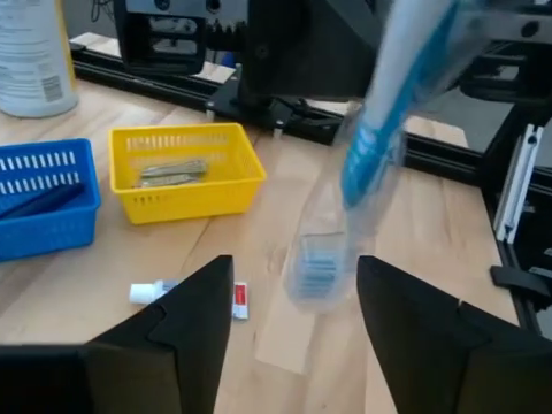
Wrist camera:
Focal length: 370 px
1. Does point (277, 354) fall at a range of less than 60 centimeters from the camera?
yes
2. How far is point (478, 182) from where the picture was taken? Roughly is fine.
55 centimeters
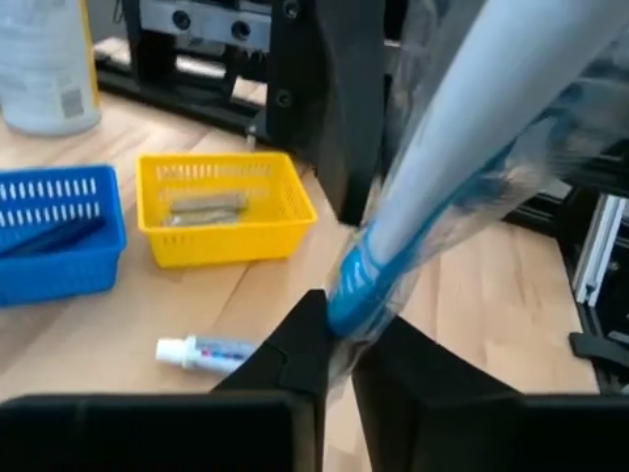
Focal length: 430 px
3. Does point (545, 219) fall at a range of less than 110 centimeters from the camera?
yes
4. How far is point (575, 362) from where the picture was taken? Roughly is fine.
40 centimeters
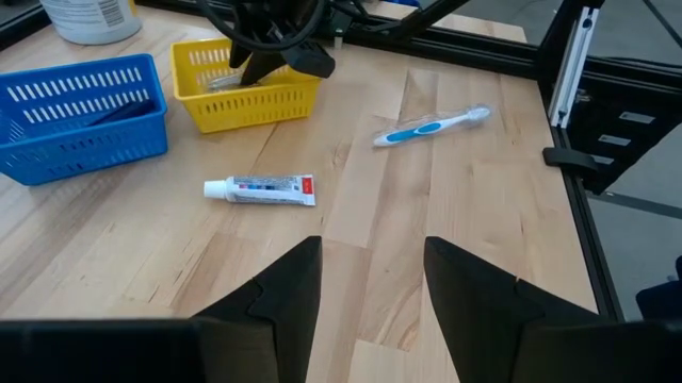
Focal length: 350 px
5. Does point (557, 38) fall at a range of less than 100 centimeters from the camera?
yes
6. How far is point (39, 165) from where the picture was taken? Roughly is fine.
30 centimeters
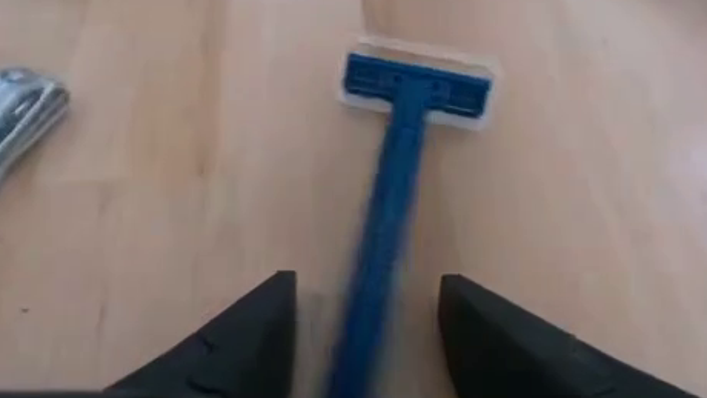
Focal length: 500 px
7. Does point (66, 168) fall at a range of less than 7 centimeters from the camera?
no
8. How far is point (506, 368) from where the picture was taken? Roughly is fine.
8 centimeters
